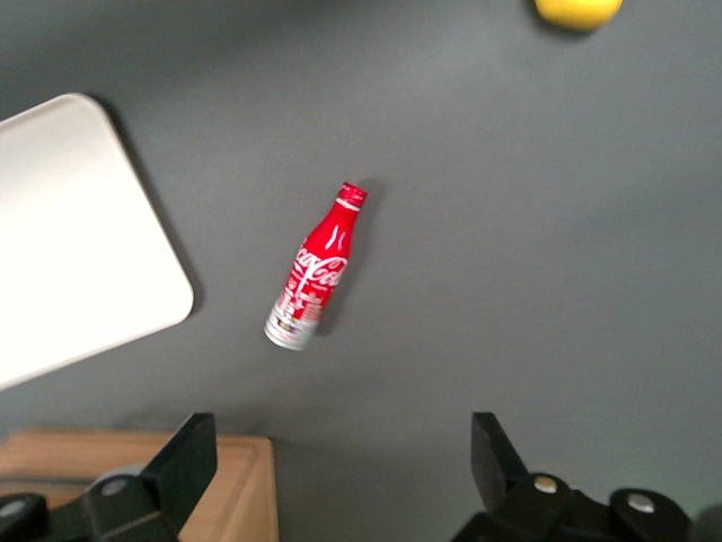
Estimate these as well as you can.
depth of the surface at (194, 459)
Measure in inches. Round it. I'd say 5 in.
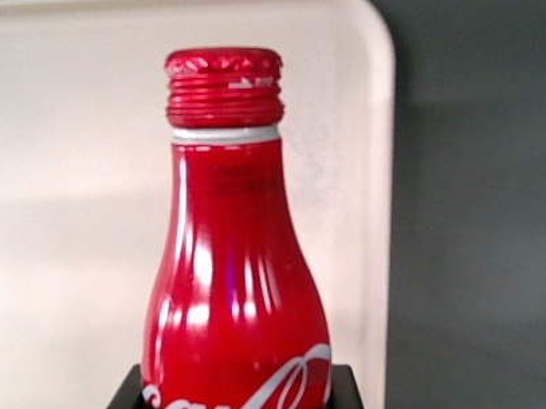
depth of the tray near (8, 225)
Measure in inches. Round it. I'd say 11 in.
